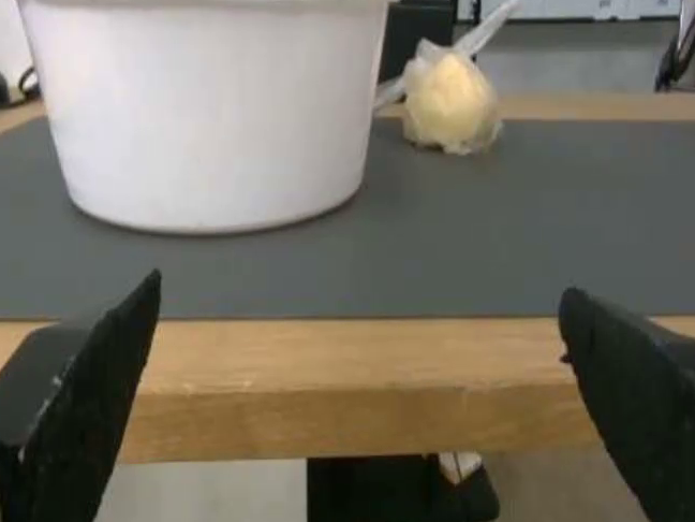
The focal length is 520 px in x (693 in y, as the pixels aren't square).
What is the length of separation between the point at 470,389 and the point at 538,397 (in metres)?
0.024

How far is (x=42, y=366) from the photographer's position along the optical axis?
0.278 feet

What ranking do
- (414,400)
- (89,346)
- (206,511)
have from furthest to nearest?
(206,511) → (414,400) → (89,346)

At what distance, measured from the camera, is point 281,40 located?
0.233 m

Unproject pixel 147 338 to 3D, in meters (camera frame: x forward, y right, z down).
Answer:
(0.117, -0.046, 0.013)

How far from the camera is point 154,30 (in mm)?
217

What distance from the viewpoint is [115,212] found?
0.258m

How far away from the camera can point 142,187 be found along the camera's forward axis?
0.247 metres

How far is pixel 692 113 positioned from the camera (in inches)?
25.95

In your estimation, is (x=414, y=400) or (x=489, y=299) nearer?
(x=414, y=400)

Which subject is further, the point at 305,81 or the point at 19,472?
the point at 305,81

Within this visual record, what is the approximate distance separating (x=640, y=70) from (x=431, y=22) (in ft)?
10.124

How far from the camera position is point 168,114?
0.758 feet

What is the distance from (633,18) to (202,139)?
3.353 metres

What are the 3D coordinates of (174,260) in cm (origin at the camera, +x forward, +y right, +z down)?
(23.8, -8.0, 0.0)

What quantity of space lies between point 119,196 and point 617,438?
22.7cm

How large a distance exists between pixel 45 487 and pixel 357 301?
14.8 cm

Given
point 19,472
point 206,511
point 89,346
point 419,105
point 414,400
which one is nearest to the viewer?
point 19,472

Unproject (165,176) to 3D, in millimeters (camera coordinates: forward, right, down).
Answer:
(244, -86, -30)

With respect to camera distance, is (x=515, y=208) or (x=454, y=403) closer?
(x=454, y=403)

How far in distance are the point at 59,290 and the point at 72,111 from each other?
73 mm

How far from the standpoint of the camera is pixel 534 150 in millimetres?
447

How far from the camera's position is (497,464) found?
55.38 inches
